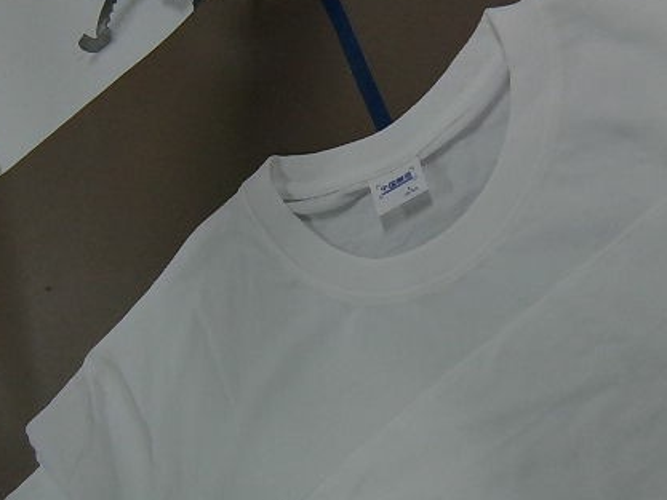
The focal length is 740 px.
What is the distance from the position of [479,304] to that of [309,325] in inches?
3.92

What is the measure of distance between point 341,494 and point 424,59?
240 mm

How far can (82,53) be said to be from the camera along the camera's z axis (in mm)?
743

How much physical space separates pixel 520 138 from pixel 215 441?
0.241m

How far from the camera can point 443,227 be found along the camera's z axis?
15.18 inches

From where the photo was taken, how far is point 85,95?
28.60 inches

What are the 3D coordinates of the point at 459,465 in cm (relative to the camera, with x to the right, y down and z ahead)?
(6.1, 10.4, 35.1)

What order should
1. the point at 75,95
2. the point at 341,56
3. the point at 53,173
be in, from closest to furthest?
1. the point at 341,56
2. the point at 53,173
3. the point at 75,95

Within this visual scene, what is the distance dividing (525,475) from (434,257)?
117 millimetres

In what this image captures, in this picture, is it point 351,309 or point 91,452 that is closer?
point 351,309

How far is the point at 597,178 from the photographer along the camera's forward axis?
0.349 meters

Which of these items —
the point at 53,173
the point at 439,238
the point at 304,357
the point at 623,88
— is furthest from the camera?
the point at 53,173

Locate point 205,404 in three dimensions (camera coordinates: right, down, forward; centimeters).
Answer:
(-7.6, 9.3, 43.8)

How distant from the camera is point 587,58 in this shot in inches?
14.37

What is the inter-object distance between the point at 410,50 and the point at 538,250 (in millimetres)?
140

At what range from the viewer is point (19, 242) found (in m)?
0.561

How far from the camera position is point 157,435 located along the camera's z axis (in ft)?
1.481

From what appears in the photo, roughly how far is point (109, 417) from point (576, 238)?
310mm

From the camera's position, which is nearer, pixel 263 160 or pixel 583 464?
pixel 583 464

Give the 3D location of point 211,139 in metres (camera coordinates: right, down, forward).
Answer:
(-0.078, -0.071, 0.483)

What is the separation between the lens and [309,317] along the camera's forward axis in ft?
1.360

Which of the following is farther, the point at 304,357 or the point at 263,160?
the point at 263,160

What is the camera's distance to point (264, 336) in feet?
1.402
